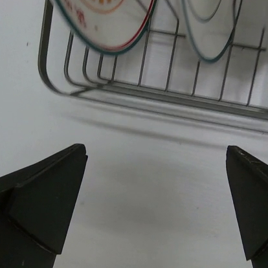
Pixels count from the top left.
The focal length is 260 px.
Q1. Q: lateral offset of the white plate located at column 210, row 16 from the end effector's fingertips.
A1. 48 millimetres right

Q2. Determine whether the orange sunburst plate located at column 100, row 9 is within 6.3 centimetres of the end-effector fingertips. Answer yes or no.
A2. no

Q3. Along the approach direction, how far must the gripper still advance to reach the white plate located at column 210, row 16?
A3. 144 millimetres

